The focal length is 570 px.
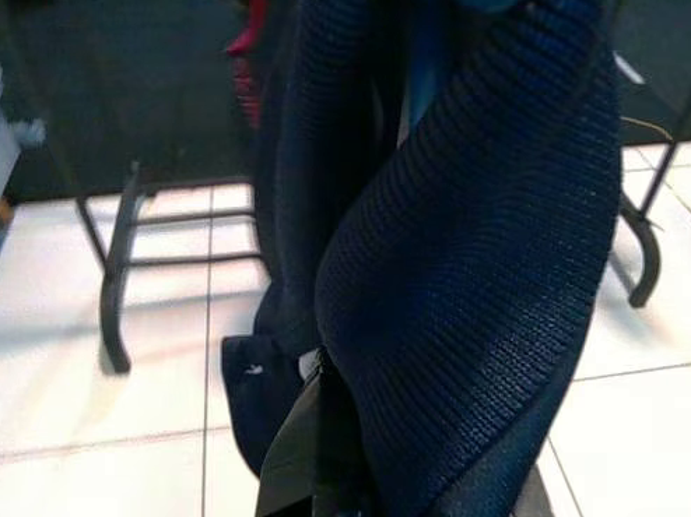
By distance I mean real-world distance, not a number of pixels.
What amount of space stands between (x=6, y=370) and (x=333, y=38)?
1.10 m

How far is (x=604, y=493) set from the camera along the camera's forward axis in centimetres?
83.1

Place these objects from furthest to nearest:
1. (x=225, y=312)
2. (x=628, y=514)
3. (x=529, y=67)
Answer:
(x=225, y=312), (x=628, y=514), (x=529, y=67)

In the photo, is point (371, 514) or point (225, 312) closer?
point (371, 514)

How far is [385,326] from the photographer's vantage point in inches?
2.38

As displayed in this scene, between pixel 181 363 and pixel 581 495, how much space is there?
0.67 meters

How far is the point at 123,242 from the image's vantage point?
1.10 meters

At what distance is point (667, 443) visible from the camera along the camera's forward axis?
87.4 centimetres

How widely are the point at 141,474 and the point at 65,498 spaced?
111 mm

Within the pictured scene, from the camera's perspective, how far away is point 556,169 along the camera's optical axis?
0.06 m

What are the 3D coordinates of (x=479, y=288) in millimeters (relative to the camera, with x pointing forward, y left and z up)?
(57, -13, -3)

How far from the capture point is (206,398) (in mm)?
949

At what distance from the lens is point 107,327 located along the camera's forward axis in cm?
95.4

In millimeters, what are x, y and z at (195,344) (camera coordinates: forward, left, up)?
(1020, 271, -155)

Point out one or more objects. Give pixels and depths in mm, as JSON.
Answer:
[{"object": "garment", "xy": [465, 266], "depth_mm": 57}]

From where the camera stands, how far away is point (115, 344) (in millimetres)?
960

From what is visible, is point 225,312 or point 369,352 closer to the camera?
point 369,352
